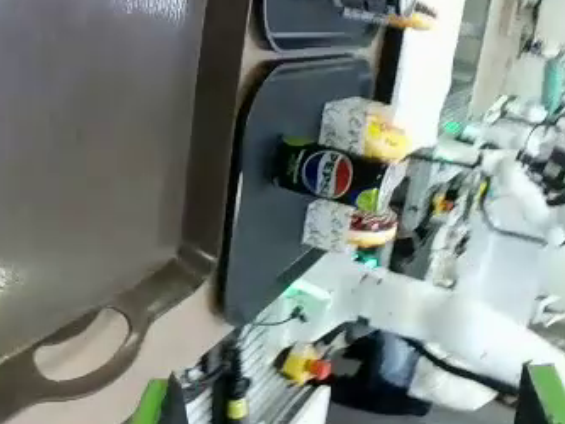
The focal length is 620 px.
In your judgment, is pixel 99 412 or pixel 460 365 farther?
pixel 460 365

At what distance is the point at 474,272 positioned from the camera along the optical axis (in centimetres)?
270.7

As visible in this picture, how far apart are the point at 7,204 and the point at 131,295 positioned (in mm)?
143

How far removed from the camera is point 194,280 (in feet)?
1.547

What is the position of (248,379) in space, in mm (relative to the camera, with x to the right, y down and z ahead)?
(-61, 290, 1043)

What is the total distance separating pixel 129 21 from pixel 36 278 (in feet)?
0.526

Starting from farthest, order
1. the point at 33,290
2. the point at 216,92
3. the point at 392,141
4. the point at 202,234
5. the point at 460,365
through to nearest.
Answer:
the point at 460,365 > the point at 392,141 > the point at 202,234 > the point at 216,92 > the point at 33,290

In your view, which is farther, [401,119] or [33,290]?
[401,119]

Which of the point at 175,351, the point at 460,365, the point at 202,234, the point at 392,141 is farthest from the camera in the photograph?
the point at 460,365

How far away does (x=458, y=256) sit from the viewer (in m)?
2.811

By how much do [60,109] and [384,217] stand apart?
19.16 inches

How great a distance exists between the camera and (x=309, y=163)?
0.576 metres

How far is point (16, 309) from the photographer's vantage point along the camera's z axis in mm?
324

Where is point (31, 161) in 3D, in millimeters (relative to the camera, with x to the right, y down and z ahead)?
(-133, -25, 308)

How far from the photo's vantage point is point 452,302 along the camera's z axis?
1095 mm

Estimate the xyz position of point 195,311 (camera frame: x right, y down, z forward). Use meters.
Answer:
(-0.076, 0.087, 0.531)

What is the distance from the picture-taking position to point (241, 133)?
1.697 ft

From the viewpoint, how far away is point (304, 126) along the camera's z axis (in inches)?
25.42

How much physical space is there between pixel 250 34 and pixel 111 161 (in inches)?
7.17

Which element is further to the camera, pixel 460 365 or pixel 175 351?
pixel 460 365

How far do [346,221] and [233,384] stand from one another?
442 mm

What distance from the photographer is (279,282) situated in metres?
0.694

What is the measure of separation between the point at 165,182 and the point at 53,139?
0.124 metres
